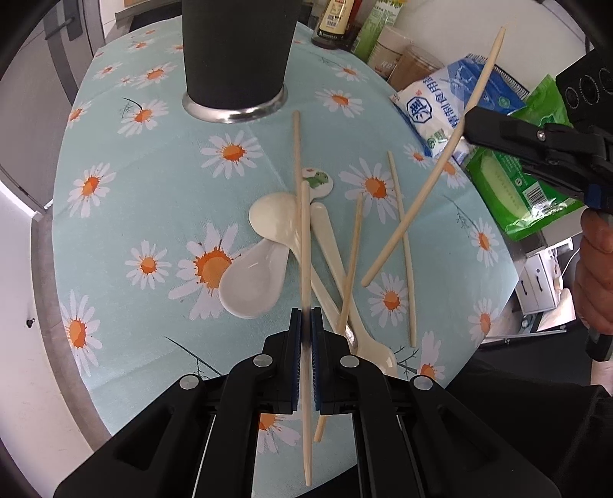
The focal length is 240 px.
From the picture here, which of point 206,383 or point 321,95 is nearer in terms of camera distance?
point 206,383

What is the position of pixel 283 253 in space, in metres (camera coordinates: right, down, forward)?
(-0.016, -0.002, 0.159)

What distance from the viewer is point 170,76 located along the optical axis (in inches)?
8.15

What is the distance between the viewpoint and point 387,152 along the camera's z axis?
0.23m

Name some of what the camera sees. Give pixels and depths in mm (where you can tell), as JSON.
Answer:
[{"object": "frog-print spoon", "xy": [317, 180], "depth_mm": 194}, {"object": "white spoon", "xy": [252, 284], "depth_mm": 138}, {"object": "wooden chopstick", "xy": [304, 249], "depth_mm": 156}, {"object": "daisy tablecloth", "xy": [153, 199], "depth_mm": 159}, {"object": "black utensil cup", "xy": [236, 53]}]

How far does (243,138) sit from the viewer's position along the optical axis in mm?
195

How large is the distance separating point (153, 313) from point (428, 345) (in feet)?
0.71

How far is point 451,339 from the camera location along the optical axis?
18.0cm

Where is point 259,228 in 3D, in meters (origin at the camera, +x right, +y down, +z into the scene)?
(-0.034, -0.020, 0.163)

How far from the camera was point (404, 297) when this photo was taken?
181 millimetres

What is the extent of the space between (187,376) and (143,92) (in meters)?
0.33

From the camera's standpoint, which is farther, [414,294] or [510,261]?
[510,261]

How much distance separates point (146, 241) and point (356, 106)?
10.64 inches

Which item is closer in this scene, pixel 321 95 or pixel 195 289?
pixel 195 289

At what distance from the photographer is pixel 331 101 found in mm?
239

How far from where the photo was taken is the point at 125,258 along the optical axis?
0.14m

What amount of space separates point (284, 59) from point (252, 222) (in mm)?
167

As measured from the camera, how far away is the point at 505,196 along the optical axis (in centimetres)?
22.3
